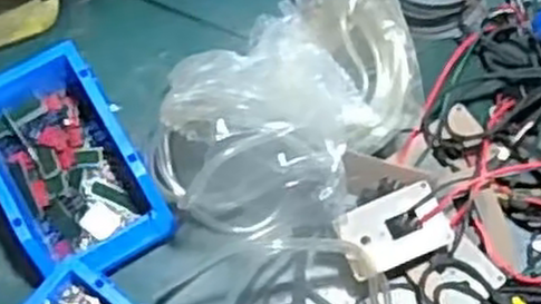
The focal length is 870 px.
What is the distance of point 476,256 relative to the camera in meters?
0.739

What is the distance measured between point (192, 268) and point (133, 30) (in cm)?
24.2

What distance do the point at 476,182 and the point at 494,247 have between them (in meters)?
0.060

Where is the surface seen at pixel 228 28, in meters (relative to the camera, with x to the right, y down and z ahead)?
(-0.041, -0.121, 0.859)

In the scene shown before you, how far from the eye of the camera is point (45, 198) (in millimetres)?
784

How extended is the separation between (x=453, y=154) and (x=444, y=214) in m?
0.057

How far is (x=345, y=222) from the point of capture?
2.396ft

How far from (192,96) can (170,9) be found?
0.669 ft

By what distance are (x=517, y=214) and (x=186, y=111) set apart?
31.4 centimetres

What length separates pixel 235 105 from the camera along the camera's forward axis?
683 millimetres

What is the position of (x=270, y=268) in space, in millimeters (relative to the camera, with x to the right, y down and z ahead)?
(1, 105, 785)

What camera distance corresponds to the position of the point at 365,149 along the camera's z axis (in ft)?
2.452

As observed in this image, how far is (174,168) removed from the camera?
30.43 inches

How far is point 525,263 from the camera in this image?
0.767m

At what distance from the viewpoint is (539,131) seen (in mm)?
782

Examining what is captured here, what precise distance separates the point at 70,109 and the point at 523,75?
41.3 centimetres

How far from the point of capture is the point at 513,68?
786 mm

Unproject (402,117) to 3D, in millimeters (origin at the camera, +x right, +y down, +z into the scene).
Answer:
(110, -29, 721)
